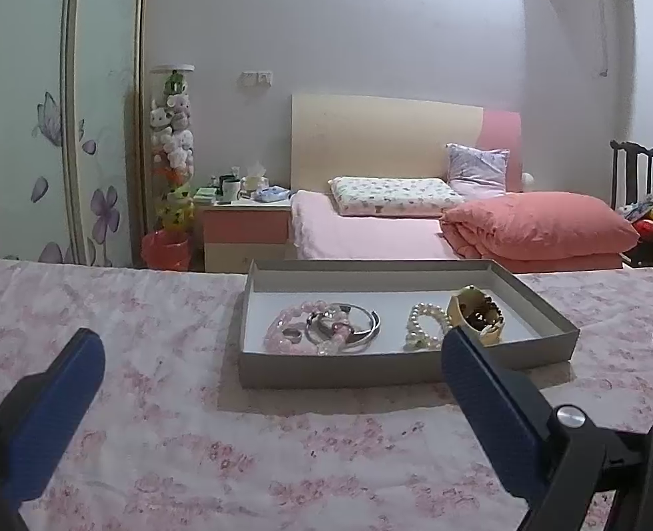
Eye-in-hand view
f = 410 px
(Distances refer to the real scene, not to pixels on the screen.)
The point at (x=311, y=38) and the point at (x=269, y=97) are 0.43 meters apart.
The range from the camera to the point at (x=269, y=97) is 2.13 meters.
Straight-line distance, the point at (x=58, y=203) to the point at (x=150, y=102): 1.00 meters.
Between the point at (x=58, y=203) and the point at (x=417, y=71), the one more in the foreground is the point at (x=58, y=203).
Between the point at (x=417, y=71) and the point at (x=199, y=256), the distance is 1.65 meters.
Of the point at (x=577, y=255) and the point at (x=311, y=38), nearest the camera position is the point at (x=577, y=255).
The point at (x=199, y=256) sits 2.15 meters from the camera.
